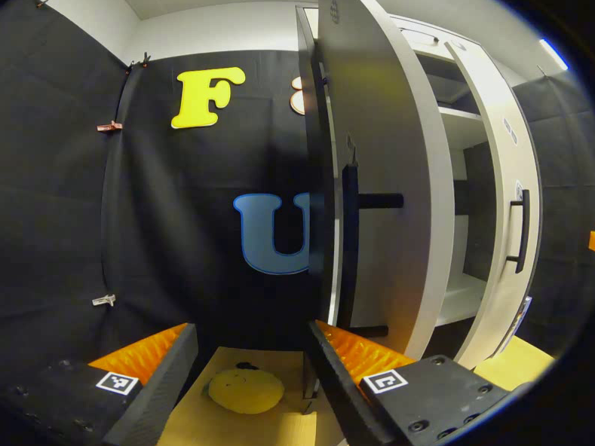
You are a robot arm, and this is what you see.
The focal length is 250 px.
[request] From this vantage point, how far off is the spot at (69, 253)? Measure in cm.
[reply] 42.9 centimeters
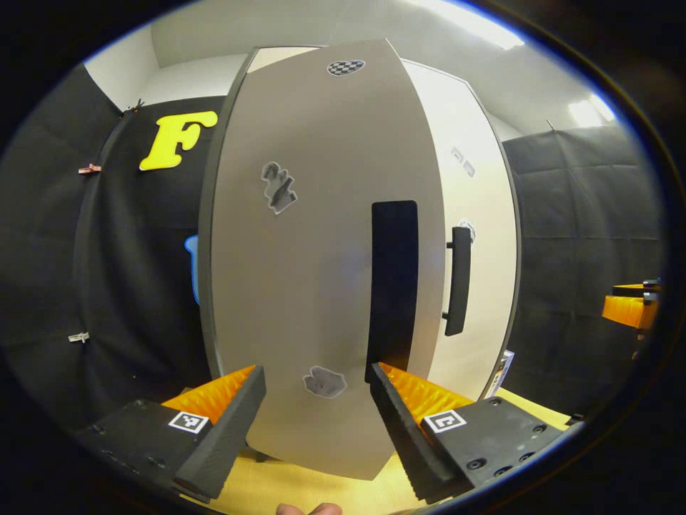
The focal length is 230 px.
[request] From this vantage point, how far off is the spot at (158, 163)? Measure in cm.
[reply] 55.9 centimeters
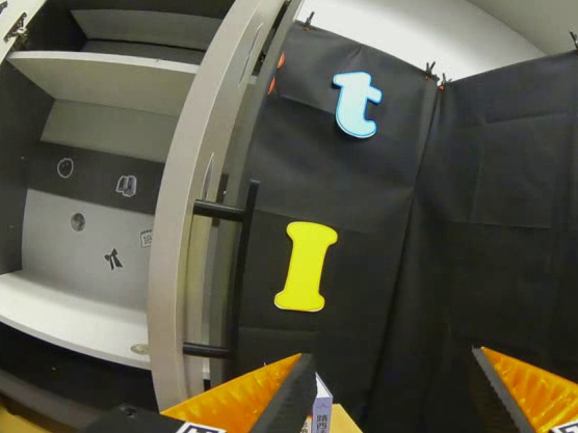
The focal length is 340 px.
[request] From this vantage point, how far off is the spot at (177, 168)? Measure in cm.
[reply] 16.2 centimeters
